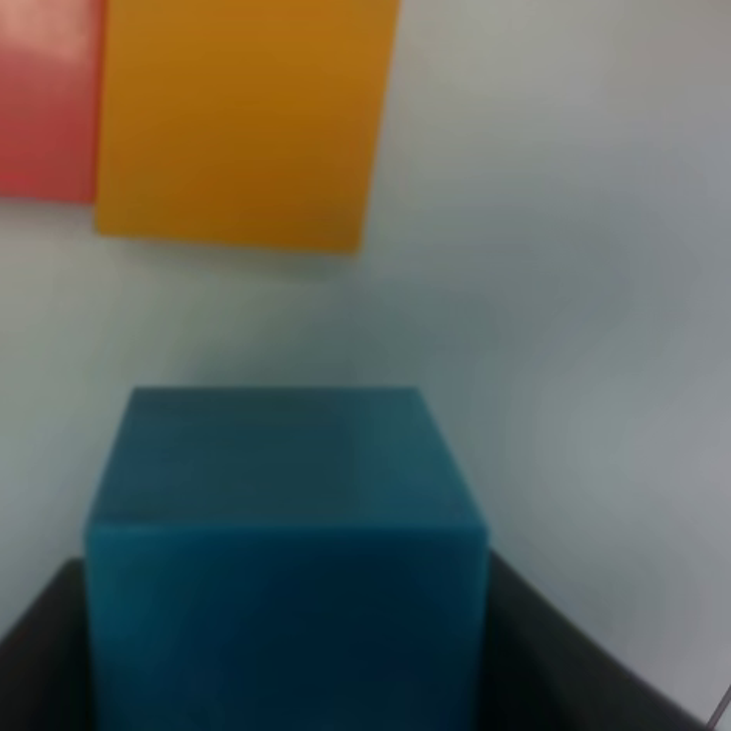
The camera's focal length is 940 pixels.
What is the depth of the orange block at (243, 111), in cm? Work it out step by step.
True span ≈ 4.2 cm
Opposite edges: (103, 104), (377, 119)
Span in the image = sqrt((377 - 103)^2 + (119 - 104)^2) = 274 px
Depth = focal length * true span / span in the image = 940 * 4.2 / 274 = 14.4 cm
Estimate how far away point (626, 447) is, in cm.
20.4
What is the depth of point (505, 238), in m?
0.189
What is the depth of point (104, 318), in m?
0.184
